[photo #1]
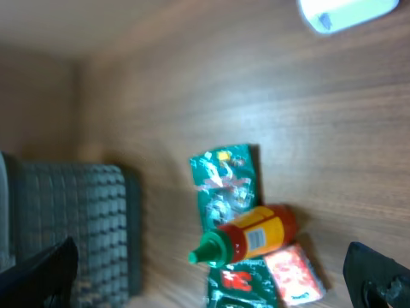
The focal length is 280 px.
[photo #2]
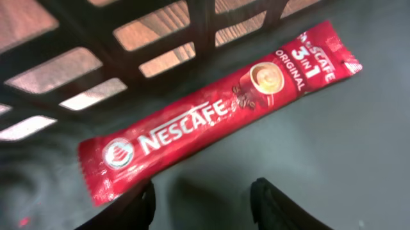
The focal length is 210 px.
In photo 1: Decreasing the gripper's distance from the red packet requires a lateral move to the right.
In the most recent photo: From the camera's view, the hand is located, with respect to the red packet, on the right.
